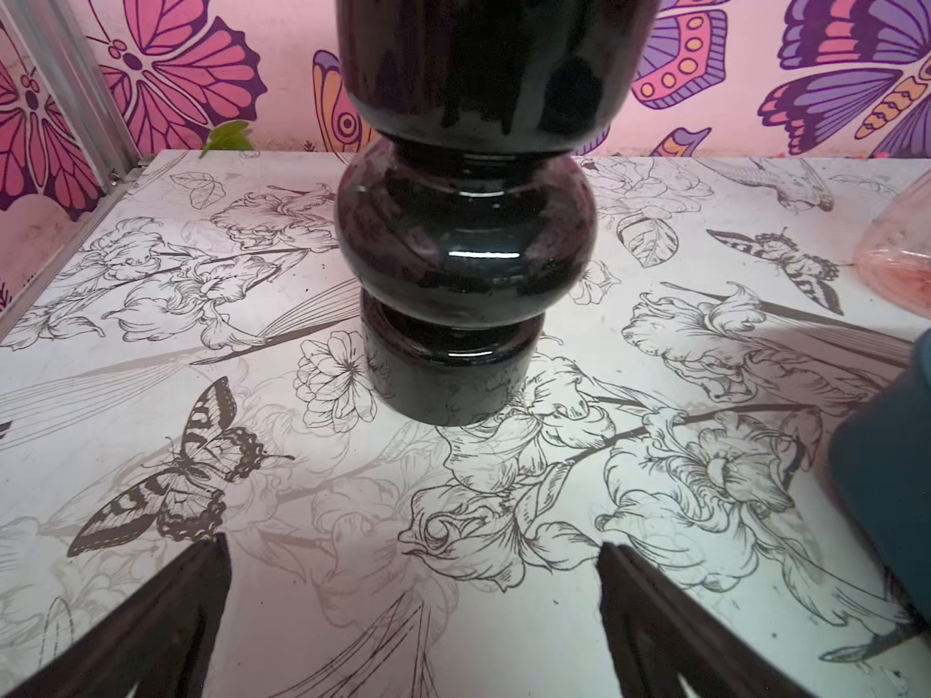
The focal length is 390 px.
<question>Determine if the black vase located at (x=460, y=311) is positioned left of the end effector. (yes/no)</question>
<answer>no</answer>
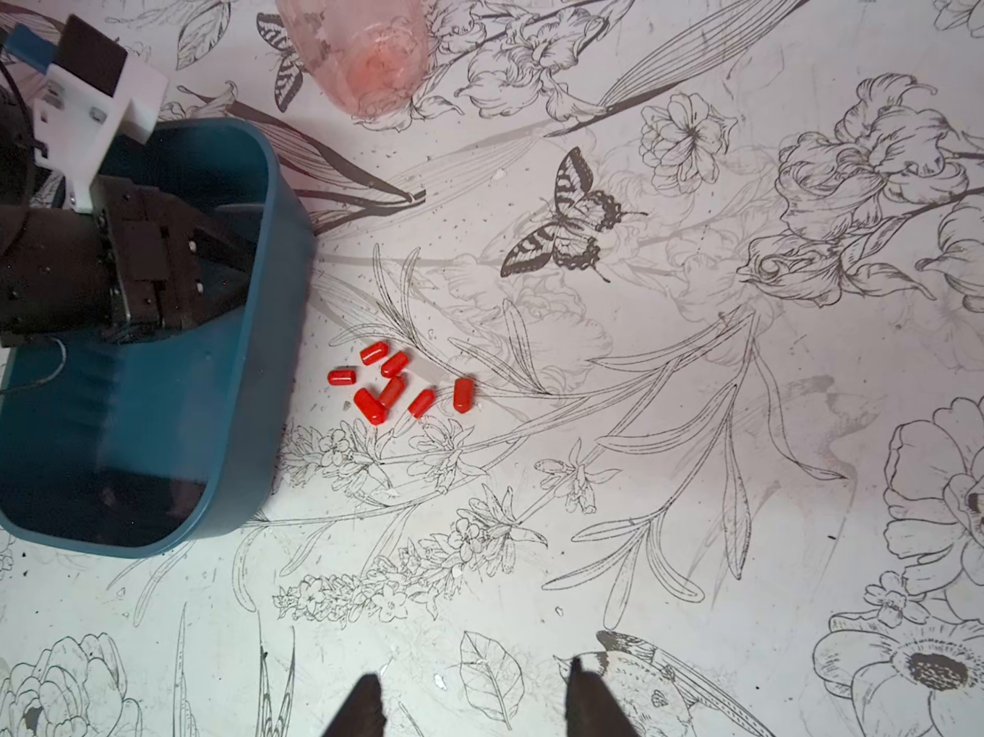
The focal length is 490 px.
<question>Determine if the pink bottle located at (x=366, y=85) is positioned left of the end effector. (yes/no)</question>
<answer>yes</answer>
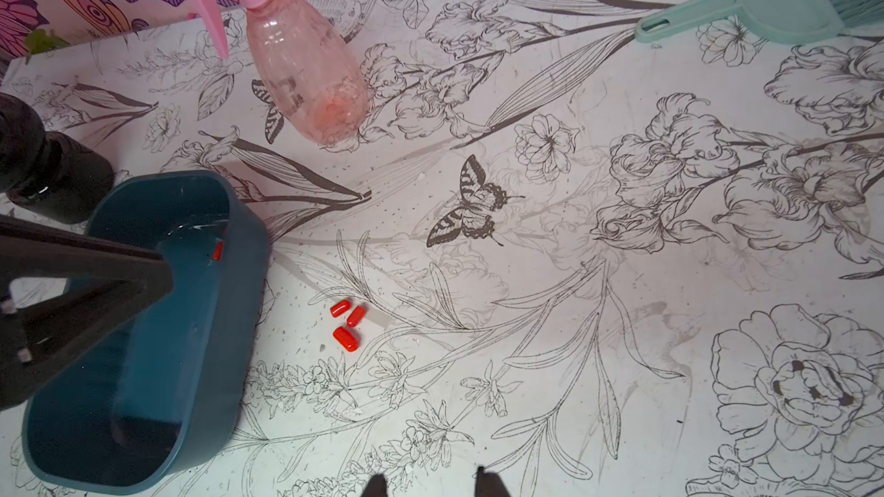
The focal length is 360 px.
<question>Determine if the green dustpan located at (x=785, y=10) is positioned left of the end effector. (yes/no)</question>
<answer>no</answer>
